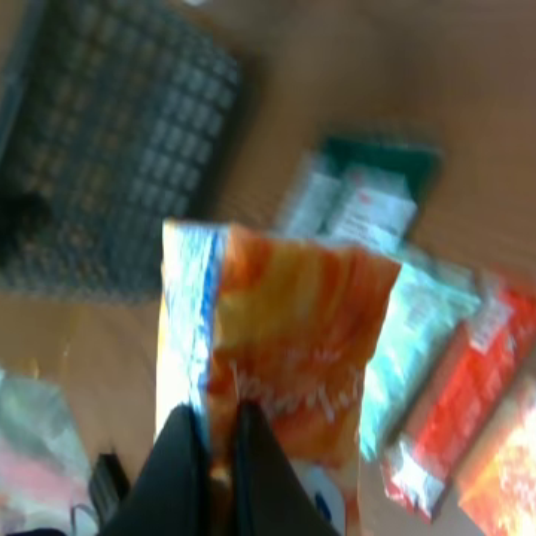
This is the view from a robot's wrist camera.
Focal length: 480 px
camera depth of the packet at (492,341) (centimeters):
29
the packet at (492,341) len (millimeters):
160
